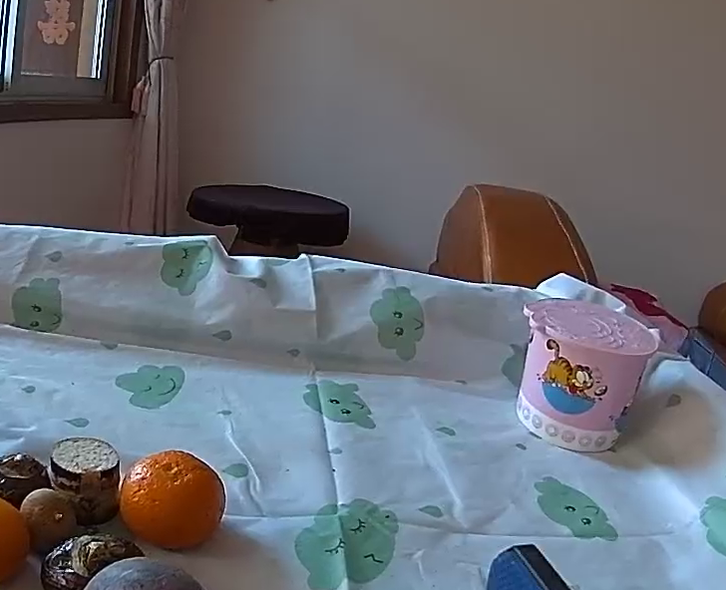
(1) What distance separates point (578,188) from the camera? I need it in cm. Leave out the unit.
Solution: 243
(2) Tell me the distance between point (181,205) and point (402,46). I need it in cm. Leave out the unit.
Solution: 116
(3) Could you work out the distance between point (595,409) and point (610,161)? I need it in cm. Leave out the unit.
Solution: 226
